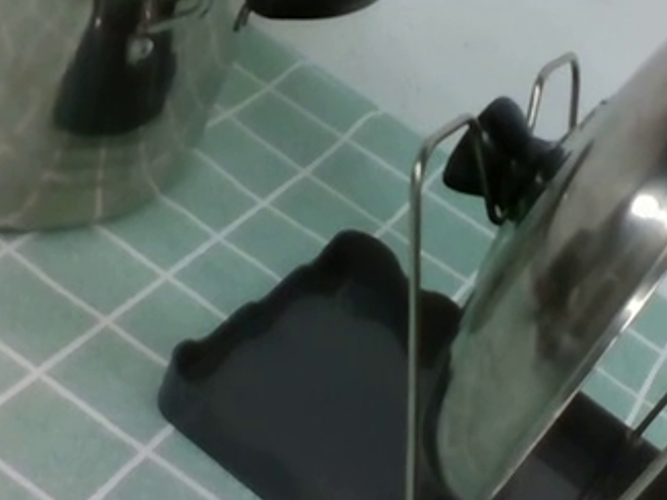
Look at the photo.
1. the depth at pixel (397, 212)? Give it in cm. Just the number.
59.6
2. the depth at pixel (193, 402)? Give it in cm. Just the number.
44.1
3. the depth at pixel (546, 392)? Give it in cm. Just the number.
32.4
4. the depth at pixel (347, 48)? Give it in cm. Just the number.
66.4
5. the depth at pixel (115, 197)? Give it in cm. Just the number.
50.8
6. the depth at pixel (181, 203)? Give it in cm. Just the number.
54.2
